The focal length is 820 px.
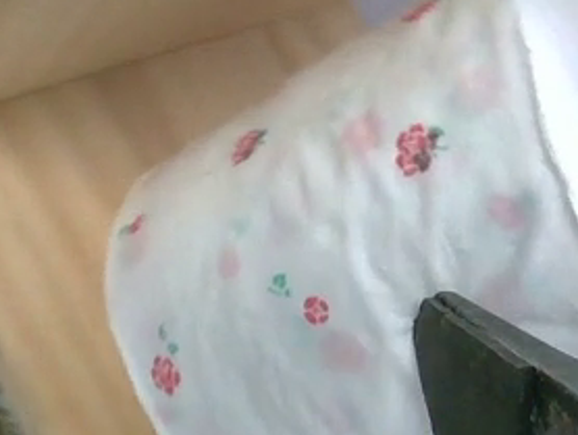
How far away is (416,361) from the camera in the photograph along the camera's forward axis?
0.158m

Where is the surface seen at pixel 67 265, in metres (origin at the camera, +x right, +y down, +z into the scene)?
(-0.060, 0.013, 0.217)

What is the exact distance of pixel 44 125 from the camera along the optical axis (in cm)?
22.7

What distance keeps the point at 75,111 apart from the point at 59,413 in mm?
87

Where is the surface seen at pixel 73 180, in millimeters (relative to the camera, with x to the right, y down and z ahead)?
(-61, -11, 227)

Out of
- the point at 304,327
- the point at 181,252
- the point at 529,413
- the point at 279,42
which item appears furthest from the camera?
the point at 279,42

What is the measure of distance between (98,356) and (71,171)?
0.053m

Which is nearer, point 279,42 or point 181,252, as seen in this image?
point 181,252

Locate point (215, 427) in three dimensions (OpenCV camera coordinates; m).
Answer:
(-0.019, 0.053, 0.207)

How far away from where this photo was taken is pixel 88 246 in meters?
0.223

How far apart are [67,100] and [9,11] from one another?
67 millimetres

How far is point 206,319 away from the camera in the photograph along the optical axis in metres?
0.199

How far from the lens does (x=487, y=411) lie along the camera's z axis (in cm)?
12.1

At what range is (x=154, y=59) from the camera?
26.0cm

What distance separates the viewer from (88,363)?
211 mm

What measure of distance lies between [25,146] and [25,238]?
1.06 inches

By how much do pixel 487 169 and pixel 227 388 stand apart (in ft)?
0.279

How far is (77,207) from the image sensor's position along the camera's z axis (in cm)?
22.5

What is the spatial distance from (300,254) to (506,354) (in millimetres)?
69

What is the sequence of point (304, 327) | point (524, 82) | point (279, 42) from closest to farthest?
point (524, 82) < point (304, 327) < point (279, 42)

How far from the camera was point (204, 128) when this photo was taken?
26.5 cm

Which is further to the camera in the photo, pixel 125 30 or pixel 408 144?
pixel 125 30

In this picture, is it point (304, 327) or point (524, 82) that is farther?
point (304, 327)
